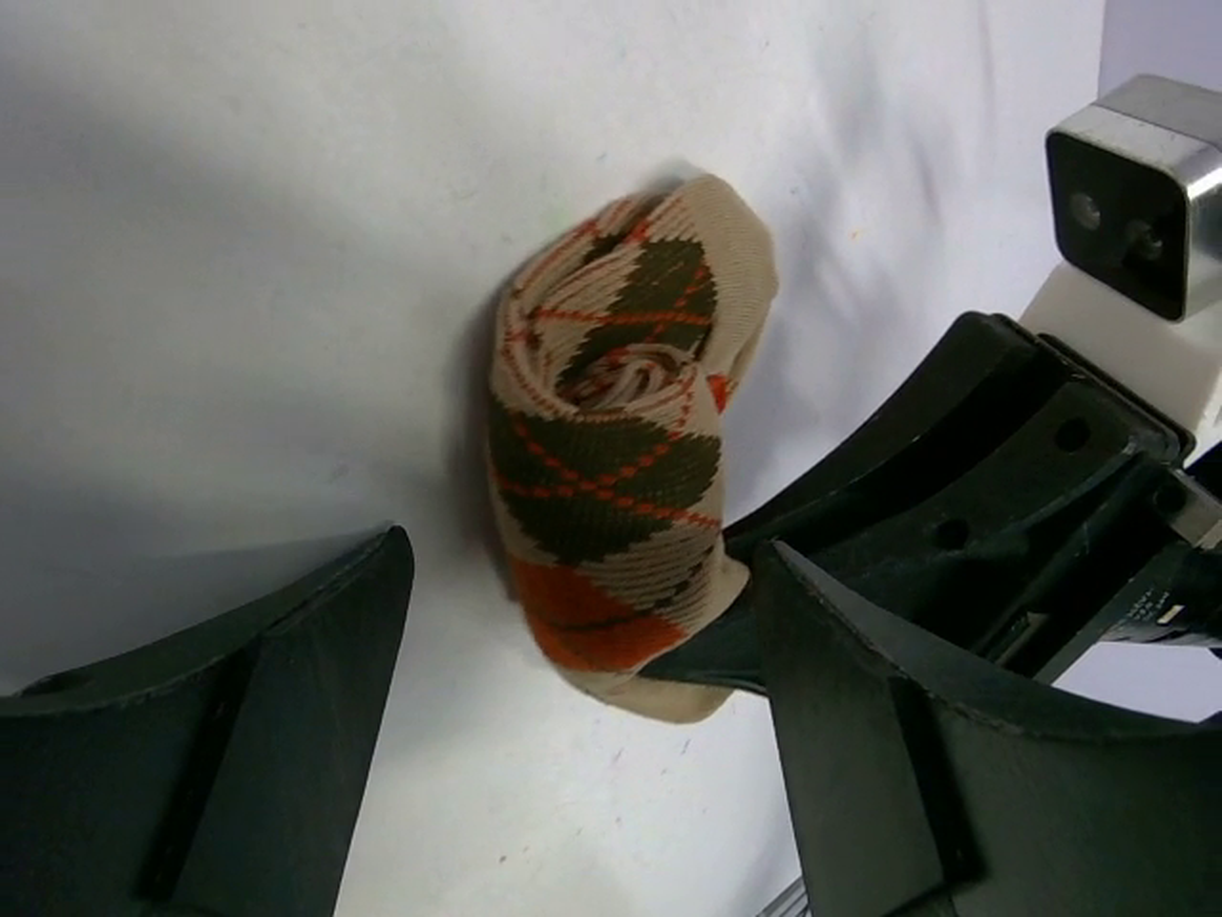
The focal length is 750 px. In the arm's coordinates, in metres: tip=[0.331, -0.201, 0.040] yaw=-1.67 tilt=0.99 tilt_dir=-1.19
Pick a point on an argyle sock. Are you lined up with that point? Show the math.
Argyle sock: at (631, 325)
Where the gripper would land if it went straight down: (578, 552)
Error right in the image ≈ 0.034 m
Error up in the image ≈ 0.037 m
Image right, in the arm's axes = (cos(yaw), sin(yaw)) = (cos(-1.67), sin(-1.67)) = (-0.099, -0.995)
Image up, in the arm's axes = (-sin(yaw), cos(yaw)) = (0.995, -0.099)
Move = error right × image right + error up × image up = 0.034 × (-0.099, -0.995) + 0.037 × (0.995, -0.099) = (0.033, -0.037) m
New position = tip + move = (0.331, -0.201) + (0.033, -0.037) = (0.364, -0.238) m
Distance to move = √(0.033² + (-0.037)²) = 0.050 m
Lined up (within 0.02 m)? 0.050 ≥ 0.02, so no
